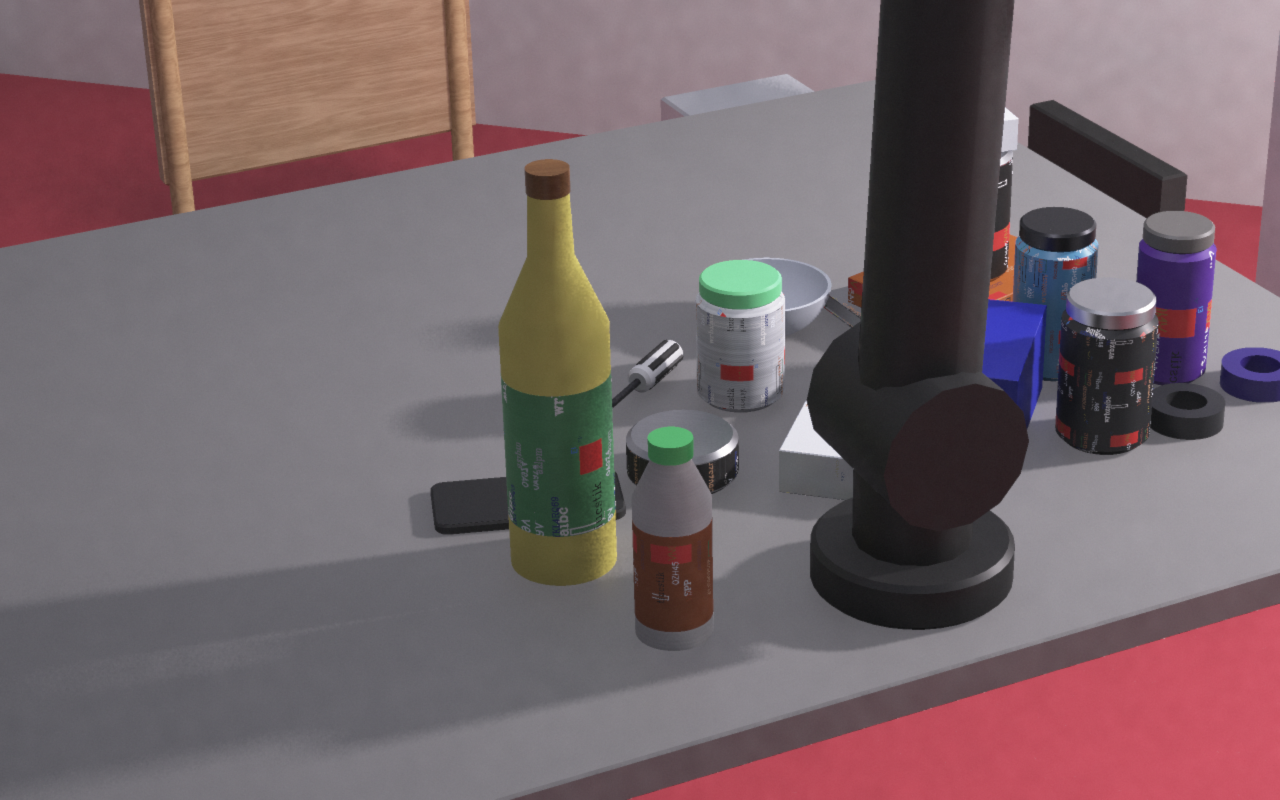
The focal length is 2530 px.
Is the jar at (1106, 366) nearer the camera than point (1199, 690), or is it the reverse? the jar at (1106, 366)
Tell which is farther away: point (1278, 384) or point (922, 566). point (1278, 384)
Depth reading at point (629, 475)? 1.90 m
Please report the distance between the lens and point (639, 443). 1.89 m
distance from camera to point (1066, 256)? 1.99 m
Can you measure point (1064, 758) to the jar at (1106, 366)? 1.17 m
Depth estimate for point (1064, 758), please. 2.96 m
